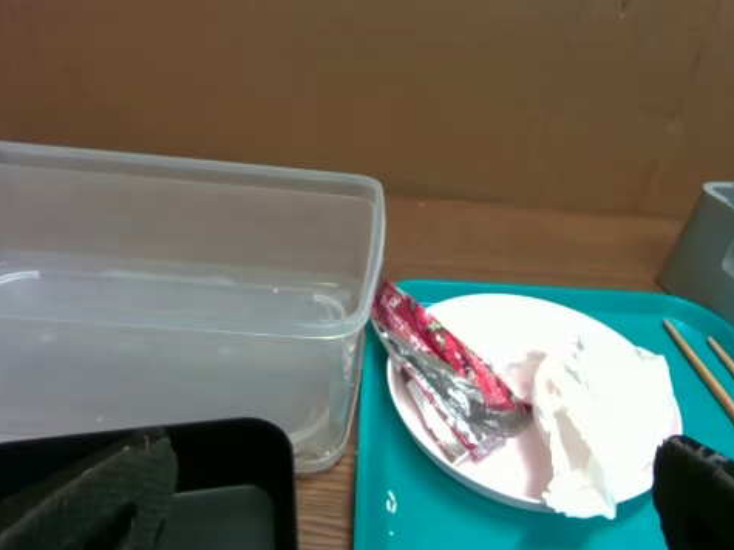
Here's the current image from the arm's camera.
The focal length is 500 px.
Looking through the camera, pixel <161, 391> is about 26 centimetres away.
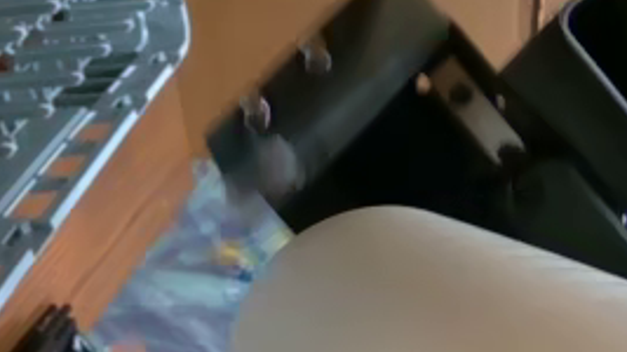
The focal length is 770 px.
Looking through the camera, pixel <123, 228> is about 79 centimetres away.
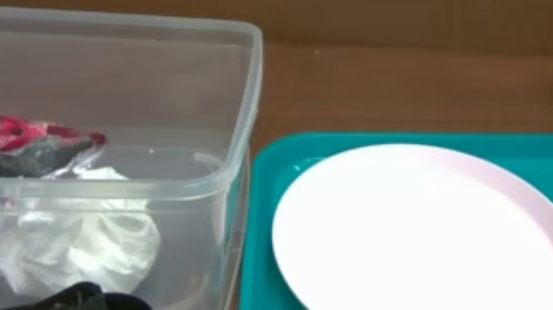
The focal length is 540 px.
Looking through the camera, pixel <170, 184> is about 23 centimetres away.
